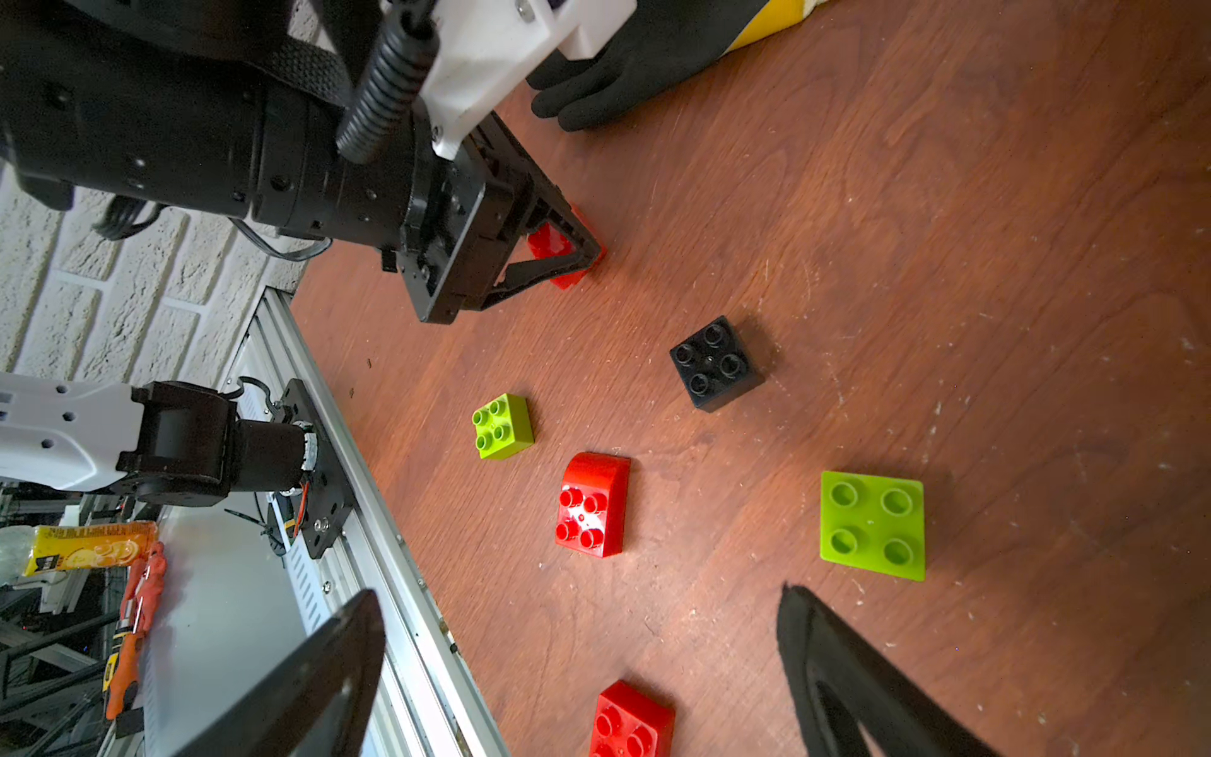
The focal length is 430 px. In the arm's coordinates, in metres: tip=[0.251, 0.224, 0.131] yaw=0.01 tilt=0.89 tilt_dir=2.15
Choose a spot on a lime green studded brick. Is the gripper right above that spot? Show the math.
Lime green studded brick: at (872, 508)
Where the gripper would land: (733, 551)
Error right in the picture ≈ 0.056 m
Error up in the picture ≈ 0.019 m
Picture right, in the arm's axes = (cos(yaw), sin(yaw)) = (cos(0.01), sin(0.01)) = (1.000, 0.010)
Picture up, in the arm's axes = (-sin(yaw), cos(yaw)) = (-0.010, 1.000)
Move = error right × picture right + error up × picture up = 0.056 × (1.000, 0.010) + 0.019 × (-0.010, 1.000) = (0.056, 0.020) m
New position = tip + move = (0.251, 0.224) + (0.056, 0.020) = (0.307, 0.244) m
Distance to move = √(0.056² + 0.020²) = 0.059 m
Lined up (within 0.02 m)? 0.059 ≥ 0.02, so no
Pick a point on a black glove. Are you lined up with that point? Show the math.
Black glove: at (678, 35)
Where the gripper would land: (733, 551)
Error right in the picture ≈ -0.005 m
Error up in the picture ≈ 0.262 m
Picture right, in the arm's axes = (cos(yaw), sin(yaw)) = (cos(0.01), sin(0.01)) = (1.000, 0.010)
Picture up, in the arm's axes = (-sin(yaw), cos(yaw)) = (-0.010, 1.000)
Move = error right × picture right + error up × picture up = -0.005 × (1.000, 0.010) + 0.262 × (-0.010, 1.000) = (-0.008, 0.262) m
New position = tip + move = (0.251, 0.224) + (-0.008, 0.262) = (0.243, 0.486) m
Distance to move = √((-0.008)² + 0.262²) = 0.262 m
Lined up (within 0.02 m)? 0.262 ≥ 0.02, so no
